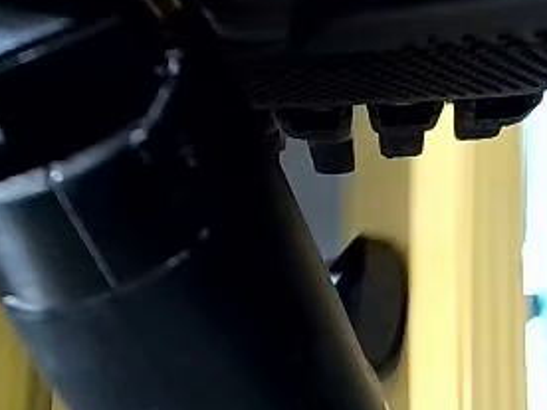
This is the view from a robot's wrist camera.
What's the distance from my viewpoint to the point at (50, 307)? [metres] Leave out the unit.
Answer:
0.061
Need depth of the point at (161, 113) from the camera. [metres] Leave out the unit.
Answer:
0.057
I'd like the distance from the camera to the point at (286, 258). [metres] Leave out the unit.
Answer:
0.067
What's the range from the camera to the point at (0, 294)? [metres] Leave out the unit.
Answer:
0.063
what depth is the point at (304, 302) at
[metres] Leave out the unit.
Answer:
0.068
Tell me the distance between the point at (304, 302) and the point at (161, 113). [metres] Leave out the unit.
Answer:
0.025
